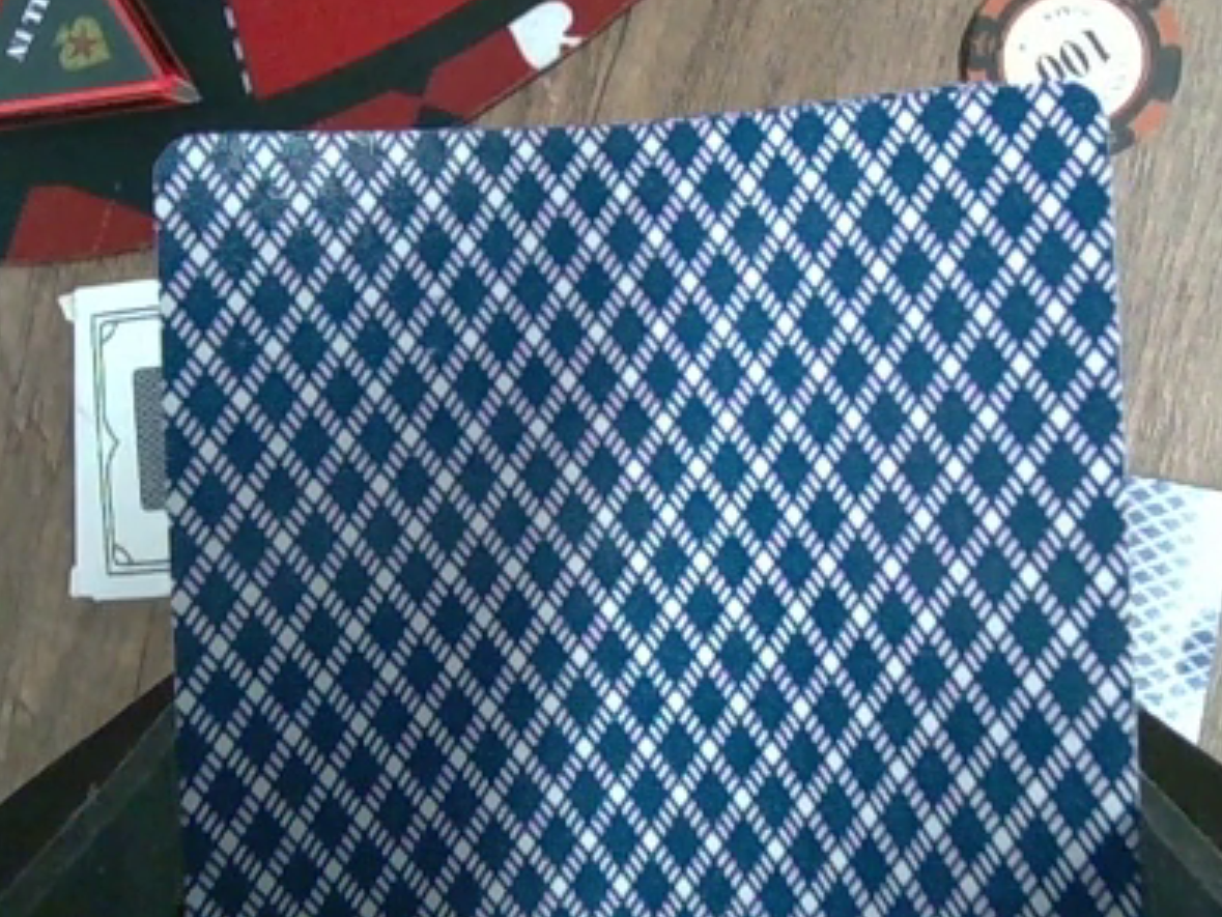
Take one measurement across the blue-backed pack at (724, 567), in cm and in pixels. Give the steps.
Actual span ≈ 5.6 cm
Edges: (175, 591), (1123, 551)
Span in the image = sqrt((1123 - 175)^2 + (591 - 551)^2) = 949 px
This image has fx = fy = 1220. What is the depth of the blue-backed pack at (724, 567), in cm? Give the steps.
Distance = focal length * actual span / span in the image = 1220 * 5.6 / 949 = 7.2 cm
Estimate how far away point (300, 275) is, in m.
0.076
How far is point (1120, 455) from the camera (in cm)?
6.9
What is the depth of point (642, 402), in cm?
7.3
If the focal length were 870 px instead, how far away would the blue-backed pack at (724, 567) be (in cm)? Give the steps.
Distance = focal length * actual span / span in the image = 870 * 5.6 / 949 = 5.1 cm
